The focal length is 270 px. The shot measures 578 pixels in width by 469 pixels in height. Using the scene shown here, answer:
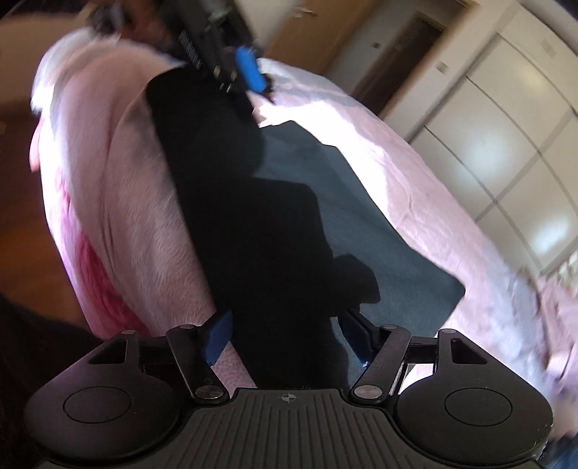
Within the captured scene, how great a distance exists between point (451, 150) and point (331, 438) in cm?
244.9

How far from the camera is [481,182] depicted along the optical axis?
69.21 inches

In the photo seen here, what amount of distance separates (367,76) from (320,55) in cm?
121.7

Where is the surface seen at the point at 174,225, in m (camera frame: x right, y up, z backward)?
(-0.101, 0.022, -0.217)

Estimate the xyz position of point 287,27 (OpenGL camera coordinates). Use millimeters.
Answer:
(-32, 1697, -1518)

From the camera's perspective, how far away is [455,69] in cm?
160.7

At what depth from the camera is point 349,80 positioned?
3.01m

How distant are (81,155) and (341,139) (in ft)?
2.10

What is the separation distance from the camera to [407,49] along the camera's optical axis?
8.173 feet

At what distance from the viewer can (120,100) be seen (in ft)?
0.89

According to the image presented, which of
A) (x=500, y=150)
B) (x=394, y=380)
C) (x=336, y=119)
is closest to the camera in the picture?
(x=394, y=380)

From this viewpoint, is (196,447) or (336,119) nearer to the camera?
(196,447)

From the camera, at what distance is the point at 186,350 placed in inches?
3.04

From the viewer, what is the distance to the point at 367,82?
2929 mm

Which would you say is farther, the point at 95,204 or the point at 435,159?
the point at 435,159

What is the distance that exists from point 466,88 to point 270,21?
5.534 feet

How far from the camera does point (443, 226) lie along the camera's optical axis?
0.73 metres

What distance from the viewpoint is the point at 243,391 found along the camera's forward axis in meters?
0.06

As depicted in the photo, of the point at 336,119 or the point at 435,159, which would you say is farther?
the point at 435,159

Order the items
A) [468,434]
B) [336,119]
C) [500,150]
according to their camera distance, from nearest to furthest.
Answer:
[468,434] < [336,119] < [500,150]

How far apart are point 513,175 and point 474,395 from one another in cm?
236.7

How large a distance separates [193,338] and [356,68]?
3.83 meters

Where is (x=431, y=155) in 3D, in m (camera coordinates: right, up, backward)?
(1.220, 0.829, -2.015)
